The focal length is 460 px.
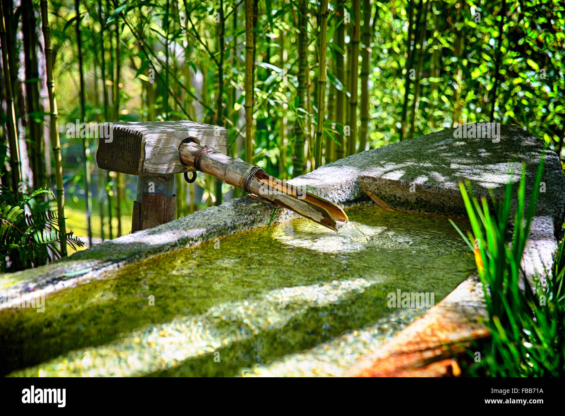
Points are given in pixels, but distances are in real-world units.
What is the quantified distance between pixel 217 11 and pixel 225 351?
80.1 inches

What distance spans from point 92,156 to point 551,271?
5409 mm

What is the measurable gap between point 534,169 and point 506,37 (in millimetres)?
1397

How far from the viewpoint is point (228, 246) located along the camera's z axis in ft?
5.06

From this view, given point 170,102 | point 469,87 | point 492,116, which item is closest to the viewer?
point 492,116

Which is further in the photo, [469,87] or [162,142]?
[469,87]

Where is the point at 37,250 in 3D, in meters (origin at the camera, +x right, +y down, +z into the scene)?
(-0.99, 0.17, 1.86)

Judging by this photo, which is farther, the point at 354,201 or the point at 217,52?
the point at 217,52

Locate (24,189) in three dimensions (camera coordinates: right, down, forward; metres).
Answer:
(-1.48, -0.11, 2.64)

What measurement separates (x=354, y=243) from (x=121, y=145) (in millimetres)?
926

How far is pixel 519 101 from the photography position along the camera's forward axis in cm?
312

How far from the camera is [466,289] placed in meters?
1.16

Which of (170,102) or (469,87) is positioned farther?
(170,102)

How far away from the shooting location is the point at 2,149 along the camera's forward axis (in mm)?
2326

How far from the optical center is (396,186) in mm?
1983

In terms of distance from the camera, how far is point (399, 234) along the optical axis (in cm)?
170

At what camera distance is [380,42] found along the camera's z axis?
442 cm

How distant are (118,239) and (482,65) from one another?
2690 millimetres

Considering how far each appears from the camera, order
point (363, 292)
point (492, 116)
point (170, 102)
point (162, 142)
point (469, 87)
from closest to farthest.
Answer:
1. point (363, 292)
2. point (162, 142)
3. point (492, 116)
4. point (469, 87)
5. point (170, 102)

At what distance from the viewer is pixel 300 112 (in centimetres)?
265

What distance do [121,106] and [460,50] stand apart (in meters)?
3.86

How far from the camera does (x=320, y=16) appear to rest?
202 cm

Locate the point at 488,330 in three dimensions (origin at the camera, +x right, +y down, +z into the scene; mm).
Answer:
(440, 261, 984)
